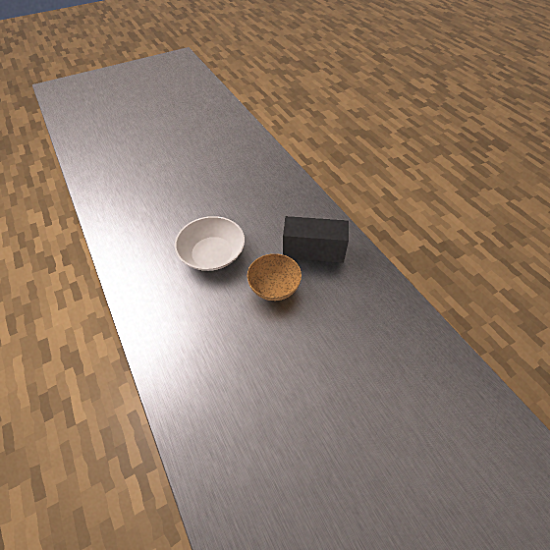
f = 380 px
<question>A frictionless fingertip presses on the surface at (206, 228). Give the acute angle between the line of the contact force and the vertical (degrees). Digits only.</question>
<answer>50</answer>
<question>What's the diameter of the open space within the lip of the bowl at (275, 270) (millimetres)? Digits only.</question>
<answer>99</answer>
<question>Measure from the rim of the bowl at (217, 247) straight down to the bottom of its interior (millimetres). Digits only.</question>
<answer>34</answer>
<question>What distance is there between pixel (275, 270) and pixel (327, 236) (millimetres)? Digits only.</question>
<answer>124</answer>
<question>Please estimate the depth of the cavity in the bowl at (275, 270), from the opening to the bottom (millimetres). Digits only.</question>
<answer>36</answer>
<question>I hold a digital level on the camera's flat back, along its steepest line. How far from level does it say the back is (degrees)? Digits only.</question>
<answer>36</answer>
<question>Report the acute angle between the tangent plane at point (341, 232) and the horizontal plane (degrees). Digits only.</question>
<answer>0</answer>
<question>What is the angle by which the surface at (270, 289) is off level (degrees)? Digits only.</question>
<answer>0</answer>
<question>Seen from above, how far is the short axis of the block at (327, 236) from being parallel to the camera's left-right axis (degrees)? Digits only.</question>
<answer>83</answer>
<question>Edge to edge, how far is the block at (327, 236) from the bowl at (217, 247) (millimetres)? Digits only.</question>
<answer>79</answer>
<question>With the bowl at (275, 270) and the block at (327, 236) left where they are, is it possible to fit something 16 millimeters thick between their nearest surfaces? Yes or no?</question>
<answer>Yes.</answer>
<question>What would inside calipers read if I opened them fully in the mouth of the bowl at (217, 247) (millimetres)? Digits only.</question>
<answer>136</answer>
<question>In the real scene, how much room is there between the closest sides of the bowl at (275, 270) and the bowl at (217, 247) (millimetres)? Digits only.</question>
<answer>38</answer>
